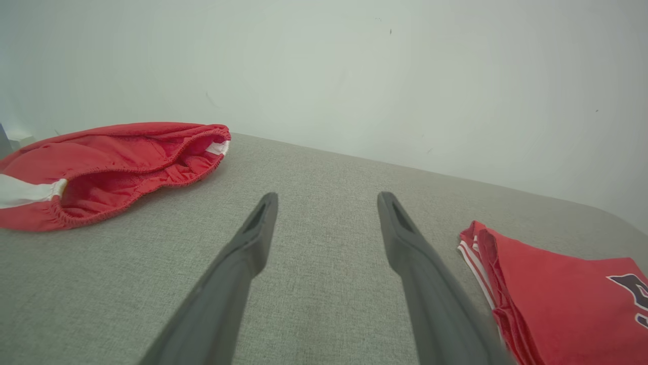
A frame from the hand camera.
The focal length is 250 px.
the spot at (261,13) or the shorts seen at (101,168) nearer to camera The shorts seen at (101,168)
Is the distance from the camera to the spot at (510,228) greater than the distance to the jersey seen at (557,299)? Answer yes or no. Yes
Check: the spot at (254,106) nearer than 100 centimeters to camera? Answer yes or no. Yes
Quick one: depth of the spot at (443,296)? 6.2 centimeters
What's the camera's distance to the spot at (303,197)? 31.8 centimeters
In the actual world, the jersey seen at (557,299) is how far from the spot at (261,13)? 69.2 centimeters
